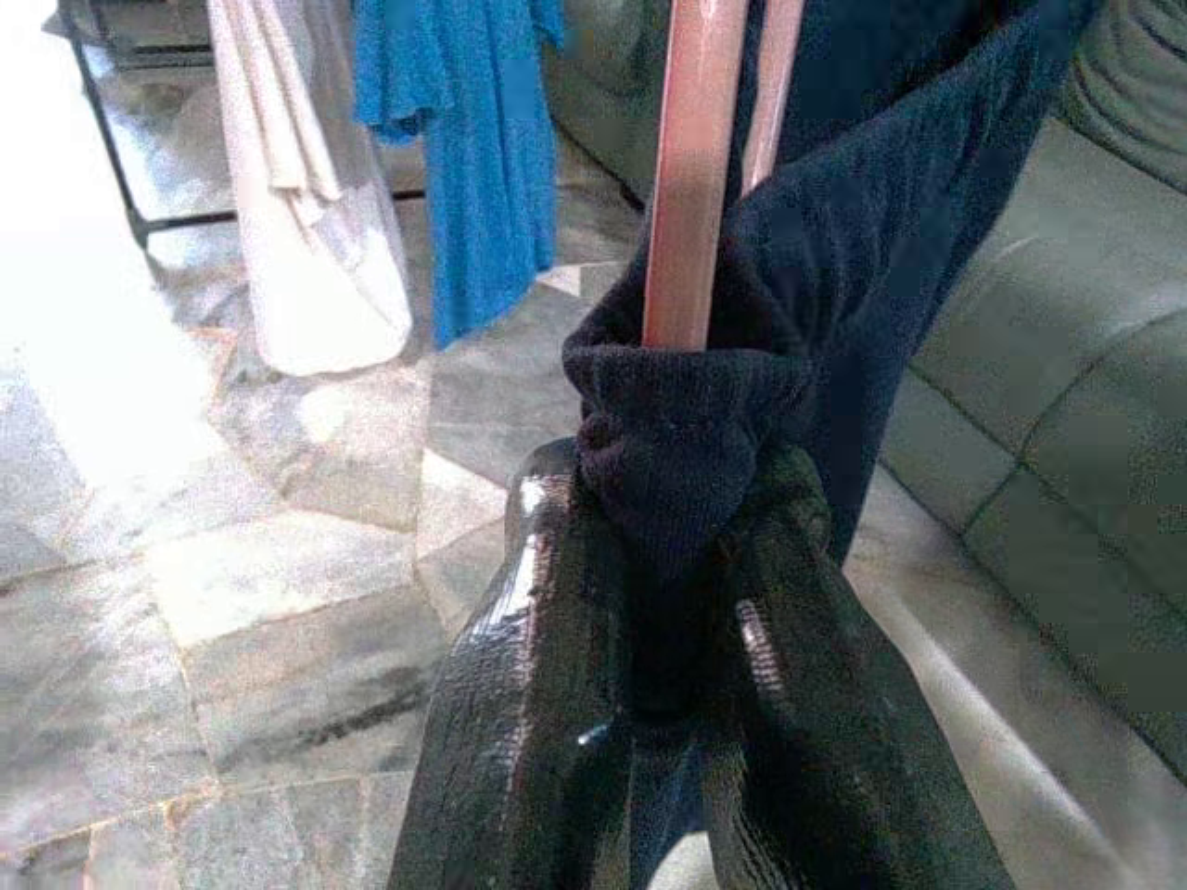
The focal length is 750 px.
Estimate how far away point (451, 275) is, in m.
1.095
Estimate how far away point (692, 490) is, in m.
0.069
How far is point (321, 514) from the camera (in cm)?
96.1
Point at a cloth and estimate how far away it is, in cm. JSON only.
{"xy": [323, 251], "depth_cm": 97.8}
